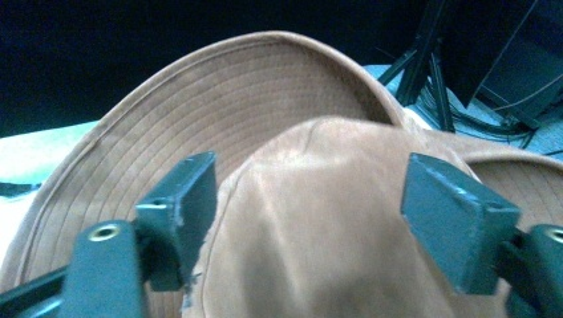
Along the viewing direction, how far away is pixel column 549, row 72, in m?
Somewhere near 1.10 meters.
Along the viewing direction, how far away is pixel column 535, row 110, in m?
Somewhere near 1.21 meters.
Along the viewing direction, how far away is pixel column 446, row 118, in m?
Somewhere near 1.23 meters.
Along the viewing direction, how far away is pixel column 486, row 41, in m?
Somewhere near 1.15 meters.
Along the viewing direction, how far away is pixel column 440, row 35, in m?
Somewhere near 1.19 meters.
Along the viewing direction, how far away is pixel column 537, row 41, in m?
Somewhere near 1.09 meters.
